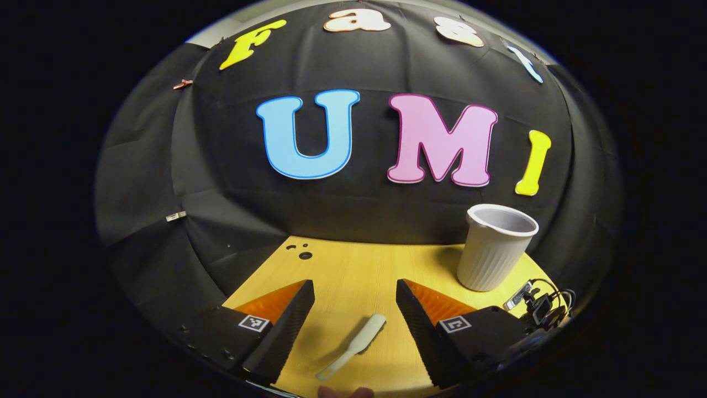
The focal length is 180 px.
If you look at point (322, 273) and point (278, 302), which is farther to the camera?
point (322, 273)

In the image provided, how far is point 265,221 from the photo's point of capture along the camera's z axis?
0.61 metres

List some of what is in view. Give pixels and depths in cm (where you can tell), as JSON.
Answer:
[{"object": "small grey broom", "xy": [353, 344]}, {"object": "wooden table", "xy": [353, 262], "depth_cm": 57.2}, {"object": "small connector", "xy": [544, 304]}, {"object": "white ribbed garbage bin", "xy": [494, 246], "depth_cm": 31.9}]

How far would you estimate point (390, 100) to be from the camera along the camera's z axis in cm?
37.8

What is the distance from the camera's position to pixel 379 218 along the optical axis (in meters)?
0.56

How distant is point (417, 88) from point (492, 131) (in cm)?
26.3

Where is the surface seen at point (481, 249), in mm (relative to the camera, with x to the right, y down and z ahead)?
(333, 139, 355)

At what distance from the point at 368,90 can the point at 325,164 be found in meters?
0.26

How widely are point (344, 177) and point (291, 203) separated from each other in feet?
0.69

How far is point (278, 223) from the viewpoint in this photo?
24.11 inches

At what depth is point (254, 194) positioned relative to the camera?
0.56 m

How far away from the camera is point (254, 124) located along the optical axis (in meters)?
0.44

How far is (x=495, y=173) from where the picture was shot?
41.4cm

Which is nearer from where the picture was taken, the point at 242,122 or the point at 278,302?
the point at 278,302

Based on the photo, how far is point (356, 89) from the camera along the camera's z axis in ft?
1.23

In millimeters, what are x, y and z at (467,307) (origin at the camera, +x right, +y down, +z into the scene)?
(75, 79, 78)

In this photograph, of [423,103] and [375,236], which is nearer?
[423,103]

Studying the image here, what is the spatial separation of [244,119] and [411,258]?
0.78m
